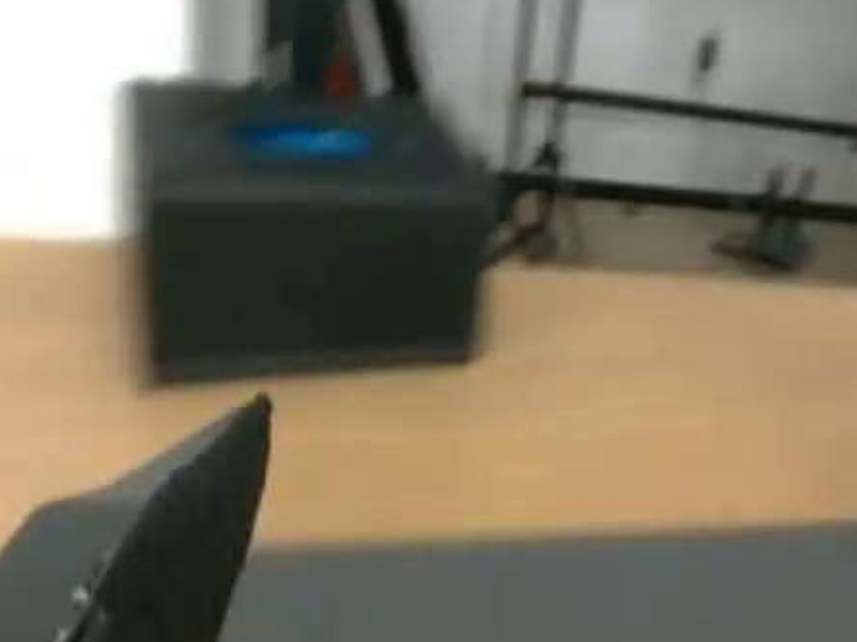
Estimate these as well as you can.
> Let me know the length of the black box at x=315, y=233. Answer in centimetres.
Around 19.6 centimetres, longest side.
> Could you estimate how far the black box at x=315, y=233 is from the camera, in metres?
Maybe 0.520 metres.
